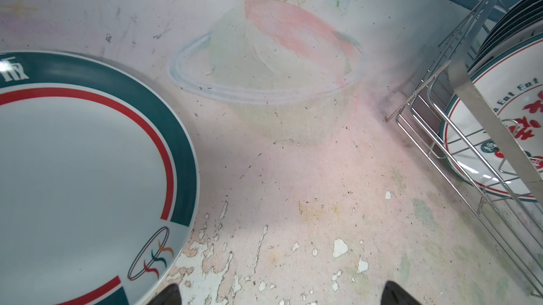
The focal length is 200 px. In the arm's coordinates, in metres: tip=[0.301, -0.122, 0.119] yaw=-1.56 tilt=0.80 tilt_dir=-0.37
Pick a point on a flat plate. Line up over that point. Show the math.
Flat plate: at (75, 179)
Spot straight below the gripper: (236, 261)
Offset right in the picture ≈ -0.133 m
Offset up in the picture ≈ 0.065 m
Picture right, in the arm's axes = (cos(yaw), sin(yaw)) = (cos(-1.56), sin(-1.56)) = (0.011, -1.000)
Picture up, in the arm's axes = (-sin(yaw), cos(yaw)) = (1.000, 0.011)
Move = offset right × picture right + offset up × picture up = -0.133 × (0.011, -1.000) + 0.065 × (1.000, 0.011) = (0.064, 0.134) m
New position = tip + move = (0.301, -0.122) + (0.064, 0.134) = (0.365, 0.012) m
Distance to move = √(0.064² + 0.134²) = 0.148 m
Lined up before the move (within 0.02 m)? 0.148 ≥ 0.02, so no
